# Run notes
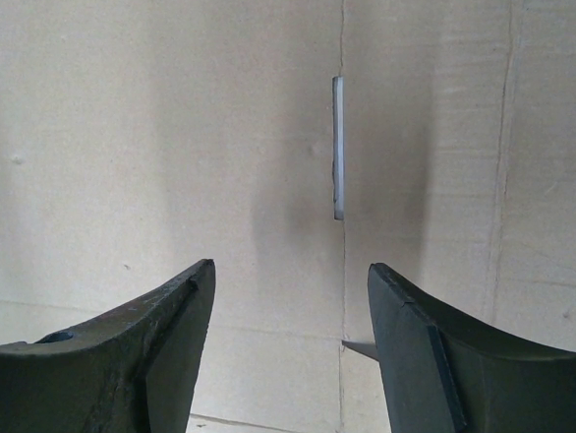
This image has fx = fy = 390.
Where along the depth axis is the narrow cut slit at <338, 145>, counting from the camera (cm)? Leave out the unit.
16.4
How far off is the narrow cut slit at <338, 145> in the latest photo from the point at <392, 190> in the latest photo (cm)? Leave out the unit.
2.9
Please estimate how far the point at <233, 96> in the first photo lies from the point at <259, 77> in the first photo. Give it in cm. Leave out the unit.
1.5
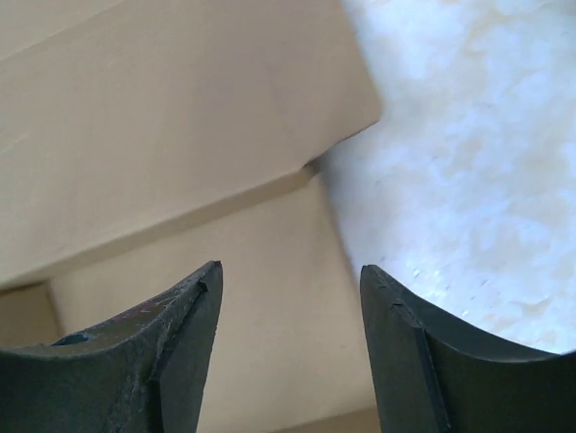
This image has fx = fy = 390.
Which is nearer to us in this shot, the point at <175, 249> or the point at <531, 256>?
point at <531, 256>
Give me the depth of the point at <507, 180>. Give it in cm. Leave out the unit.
26.7
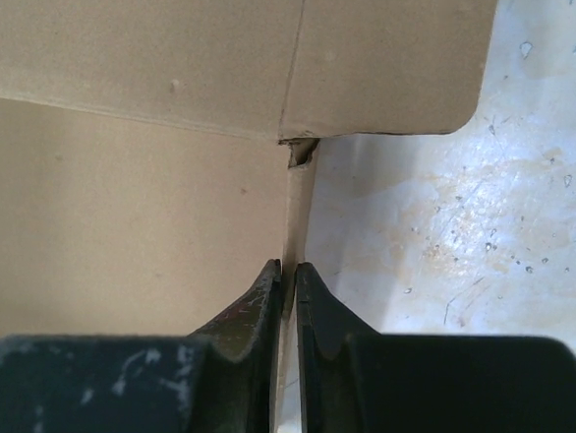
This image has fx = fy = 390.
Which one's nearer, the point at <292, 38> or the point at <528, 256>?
point at <292, 38>
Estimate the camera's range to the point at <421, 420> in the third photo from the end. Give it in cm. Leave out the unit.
8.7
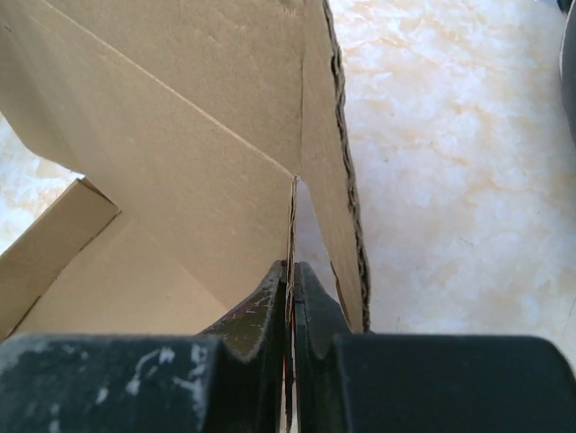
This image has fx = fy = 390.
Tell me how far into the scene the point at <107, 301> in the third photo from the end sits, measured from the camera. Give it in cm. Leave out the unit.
32.1
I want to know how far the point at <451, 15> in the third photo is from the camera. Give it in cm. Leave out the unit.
10.9
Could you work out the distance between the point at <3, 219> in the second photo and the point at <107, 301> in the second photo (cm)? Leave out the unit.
9.8
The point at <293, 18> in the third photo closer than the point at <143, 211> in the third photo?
yes
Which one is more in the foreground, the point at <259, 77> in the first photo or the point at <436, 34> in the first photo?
point at <436, 34> in the first photo
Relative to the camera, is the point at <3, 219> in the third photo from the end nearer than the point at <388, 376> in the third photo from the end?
no
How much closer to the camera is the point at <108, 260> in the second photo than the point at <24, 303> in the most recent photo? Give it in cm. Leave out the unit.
6.1
